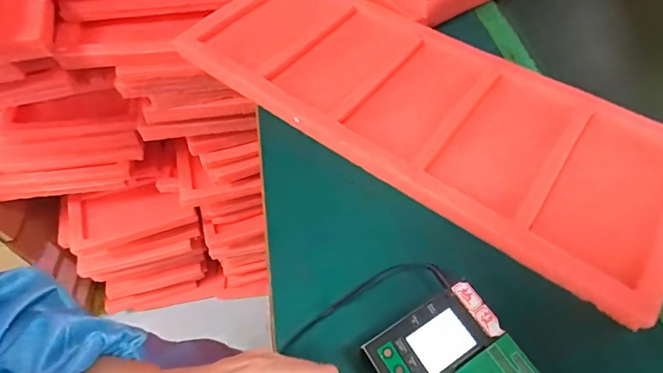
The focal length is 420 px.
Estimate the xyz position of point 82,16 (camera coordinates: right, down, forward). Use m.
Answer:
(-0.316, -0.219, 0.558)

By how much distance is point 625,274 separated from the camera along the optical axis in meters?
0.322

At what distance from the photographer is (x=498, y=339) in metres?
0.296

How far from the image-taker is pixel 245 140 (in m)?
0.711

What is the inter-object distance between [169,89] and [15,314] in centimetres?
33.4

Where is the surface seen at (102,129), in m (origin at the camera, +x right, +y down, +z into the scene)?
(-0.367, -0.093, 0.708)

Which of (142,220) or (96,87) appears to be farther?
(142,220)

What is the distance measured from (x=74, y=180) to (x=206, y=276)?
46.0 centimetres

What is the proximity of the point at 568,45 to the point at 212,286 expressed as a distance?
3.189 feet

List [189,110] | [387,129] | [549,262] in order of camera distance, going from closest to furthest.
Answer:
1. [549,262]
2. [387,129]
3. [189,110]

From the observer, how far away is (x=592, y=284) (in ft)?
1.068

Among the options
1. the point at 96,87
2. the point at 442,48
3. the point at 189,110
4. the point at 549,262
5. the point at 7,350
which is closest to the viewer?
the point at 7,350

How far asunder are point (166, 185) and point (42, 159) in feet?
0.619

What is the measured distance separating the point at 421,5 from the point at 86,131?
1.825 ft

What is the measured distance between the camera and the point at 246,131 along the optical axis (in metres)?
0.688

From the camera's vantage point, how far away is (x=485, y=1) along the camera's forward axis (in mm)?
562

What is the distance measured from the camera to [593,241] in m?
0.342

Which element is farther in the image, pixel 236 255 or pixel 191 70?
pixel 236 255

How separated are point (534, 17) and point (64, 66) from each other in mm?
631

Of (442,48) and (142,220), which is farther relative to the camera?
(142,220)

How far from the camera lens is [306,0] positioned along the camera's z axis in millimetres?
561

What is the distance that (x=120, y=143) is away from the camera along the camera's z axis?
2.397 ft

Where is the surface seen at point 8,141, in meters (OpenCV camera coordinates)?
(-0.498, -0.071, 0.690)
